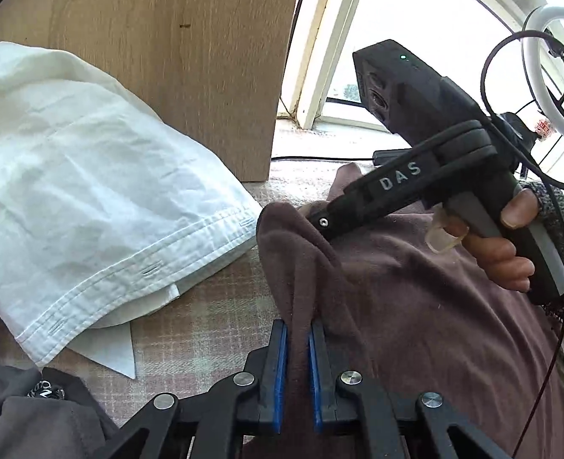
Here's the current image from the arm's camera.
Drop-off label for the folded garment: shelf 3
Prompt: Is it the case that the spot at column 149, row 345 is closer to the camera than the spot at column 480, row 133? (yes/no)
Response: No.

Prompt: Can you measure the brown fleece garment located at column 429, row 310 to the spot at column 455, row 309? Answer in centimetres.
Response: Approximately 2.9 cm.

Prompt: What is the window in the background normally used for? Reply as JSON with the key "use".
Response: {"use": "letting in daylight and giving a view outside"}

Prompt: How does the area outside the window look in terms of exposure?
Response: It is very bright and mostly washed out to white.

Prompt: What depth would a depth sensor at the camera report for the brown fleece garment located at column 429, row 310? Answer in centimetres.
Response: Approximately 16.3 cm.

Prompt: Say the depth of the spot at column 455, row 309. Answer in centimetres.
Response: Approximately 16.5 cm.

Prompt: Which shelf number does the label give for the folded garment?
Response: The label says the folded garment goes on shelf 3.

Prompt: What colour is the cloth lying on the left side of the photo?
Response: White

